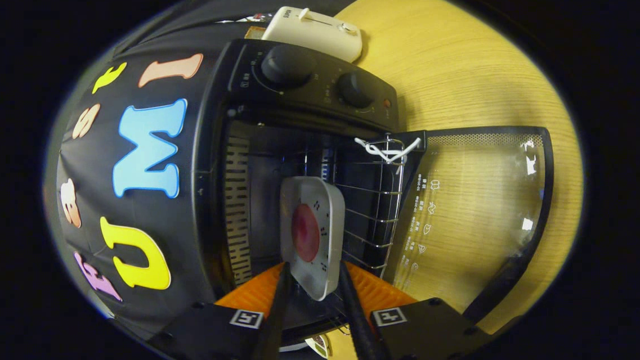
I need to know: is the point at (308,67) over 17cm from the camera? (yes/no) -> No
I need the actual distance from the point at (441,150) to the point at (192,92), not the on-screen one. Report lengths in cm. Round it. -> Roughly 74cm.
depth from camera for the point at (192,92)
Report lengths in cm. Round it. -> About 47cm.
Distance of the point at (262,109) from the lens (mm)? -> Roughly 102mm from the viewpoint.
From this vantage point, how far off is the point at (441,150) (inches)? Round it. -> About 6in from the camera.
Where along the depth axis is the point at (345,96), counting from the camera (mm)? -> 125mm, roughly.
